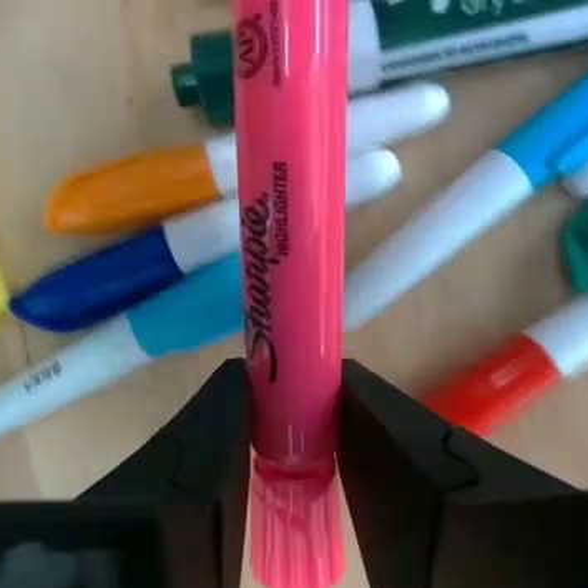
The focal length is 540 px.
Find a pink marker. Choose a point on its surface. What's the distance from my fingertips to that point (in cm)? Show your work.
Where the fingertips would meet: pixel (302, 386), depth ≈ 10.9 cm
Pink marker: pixel (293, 249), depth ≈ 8.6 cm
Forward = object depth - fingertip depth = 8.6 - 10.9 = -2.3 cm
Right of the fingertips ≈ -0.4 cm
Down from the fingertips ≈ -2.5 cm
Total distance = √(forward² + right² + down²) = √((-2.3)² + (-0.4)² + (-2.5)²) = 3.4 cm
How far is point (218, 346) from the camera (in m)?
0.125
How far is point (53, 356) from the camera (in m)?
0.119
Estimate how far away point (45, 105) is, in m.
0.123
